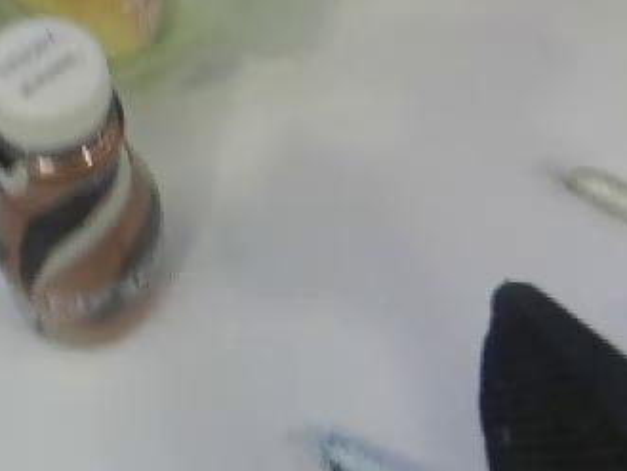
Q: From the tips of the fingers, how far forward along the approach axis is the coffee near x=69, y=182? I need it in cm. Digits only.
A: 12.4
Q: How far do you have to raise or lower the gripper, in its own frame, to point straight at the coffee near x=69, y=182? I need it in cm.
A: down 3.6
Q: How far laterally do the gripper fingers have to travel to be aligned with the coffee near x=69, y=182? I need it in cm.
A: left 4.1
